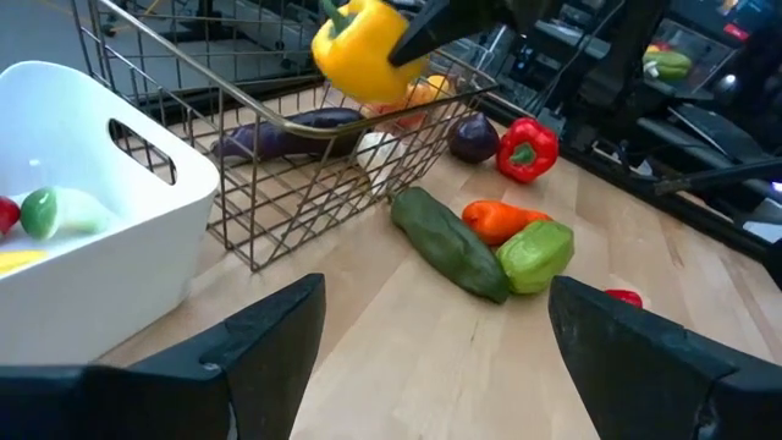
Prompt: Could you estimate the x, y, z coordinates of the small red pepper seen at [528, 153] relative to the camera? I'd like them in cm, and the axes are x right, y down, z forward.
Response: 17.1, -9.0, 50.3

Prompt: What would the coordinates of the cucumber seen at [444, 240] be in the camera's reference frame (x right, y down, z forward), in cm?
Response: 4.1, 1.4, 32.8

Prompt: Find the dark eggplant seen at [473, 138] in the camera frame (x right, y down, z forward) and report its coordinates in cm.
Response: 9.9, -10.6, 49.5

